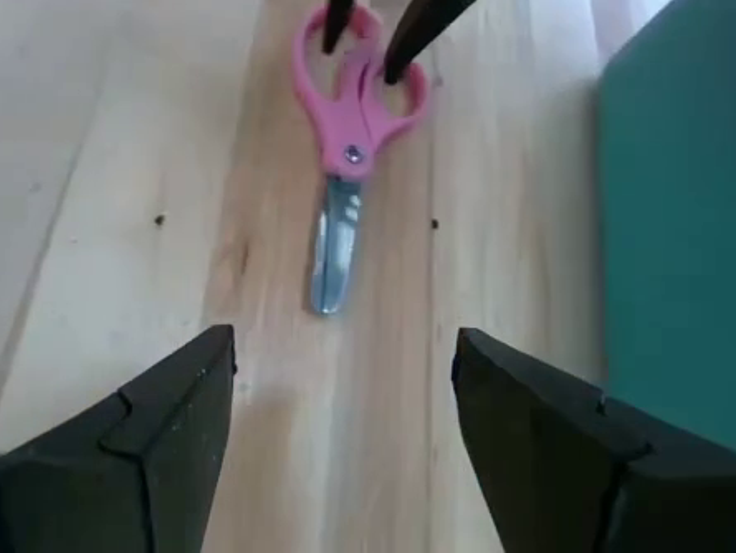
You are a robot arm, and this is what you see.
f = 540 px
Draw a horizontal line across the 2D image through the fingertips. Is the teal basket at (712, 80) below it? No.
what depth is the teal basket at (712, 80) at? That's 0.182 metres.
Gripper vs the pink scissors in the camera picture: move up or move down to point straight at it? The gripper should go up.
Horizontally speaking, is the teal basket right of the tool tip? yes
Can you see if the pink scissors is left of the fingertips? no
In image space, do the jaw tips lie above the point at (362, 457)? Yes.
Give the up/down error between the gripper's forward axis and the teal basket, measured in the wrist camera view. Approximately 0.049 metres up.
